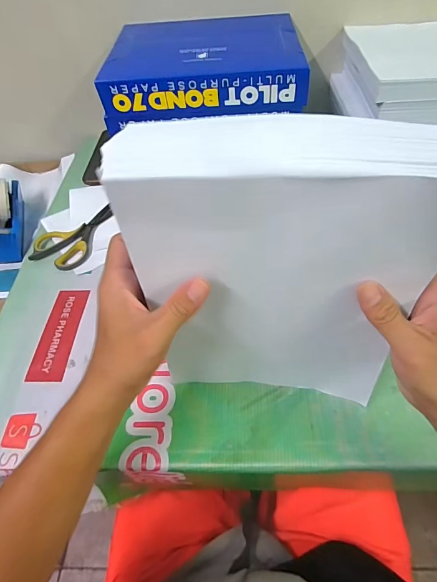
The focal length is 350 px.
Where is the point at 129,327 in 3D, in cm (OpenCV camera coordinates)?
(-6.4, 2.5, 26.0)

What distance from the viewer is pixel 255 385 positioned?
0.401 meters

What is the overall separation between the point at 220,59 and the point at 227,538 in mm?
611

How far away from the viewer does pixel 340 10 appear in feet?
1.704

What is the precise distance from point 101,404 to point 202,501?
1.098ft

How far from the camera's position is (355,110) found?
525 millimetres

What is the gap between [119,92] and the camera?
43.5 cm

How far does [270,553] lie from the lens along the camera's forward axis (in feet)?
1.515

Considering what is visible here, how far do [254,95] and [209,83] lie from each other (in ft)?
0.196

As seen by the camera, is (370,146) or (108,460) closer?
(370,146)

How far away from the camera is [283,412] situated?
0.383m

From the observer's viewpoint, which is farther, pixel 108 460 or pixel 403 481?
pixel 403 481

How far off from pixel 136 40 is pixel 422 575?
1.241m

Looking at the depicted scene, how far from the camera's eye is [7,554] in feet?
0.839

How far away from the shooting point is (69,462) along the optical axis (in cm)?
27.2

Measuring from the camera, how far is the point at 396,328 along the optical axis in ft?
0.811

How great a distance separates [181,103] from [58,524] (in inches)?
18.11

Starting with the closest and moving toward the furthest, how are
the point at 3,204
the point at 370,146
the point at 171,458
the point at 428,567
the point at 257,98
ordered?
the point at 370,146 → the point at 171,458 → the point at 257,98 → the point at 3,204 → the point at 428,567

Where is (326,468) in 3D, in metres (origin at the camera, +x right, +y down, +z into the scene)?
(0.105, 0.170, 0.356)

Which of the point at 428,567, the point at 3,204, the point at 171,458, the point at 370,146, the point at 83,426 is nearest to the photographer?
the point at 370,146

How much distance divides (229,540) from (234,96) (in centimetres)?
56.4

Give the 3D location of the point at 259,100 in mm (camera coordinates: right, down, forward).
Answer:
(55, -256, 440)

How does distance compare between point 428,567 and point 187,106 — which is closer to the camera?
point 187,106
